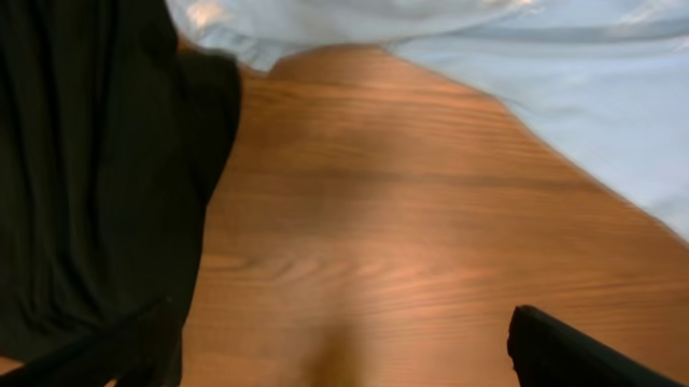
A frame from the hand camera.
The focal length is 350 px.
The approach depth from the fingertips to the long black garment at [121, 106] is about 8.2 in.
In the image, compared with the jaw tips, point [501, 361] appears lower.
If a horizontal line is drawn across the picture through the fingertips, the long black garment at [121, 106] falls above it.
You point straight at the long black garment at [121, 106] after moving 7.0 in left and 0.5 in up.
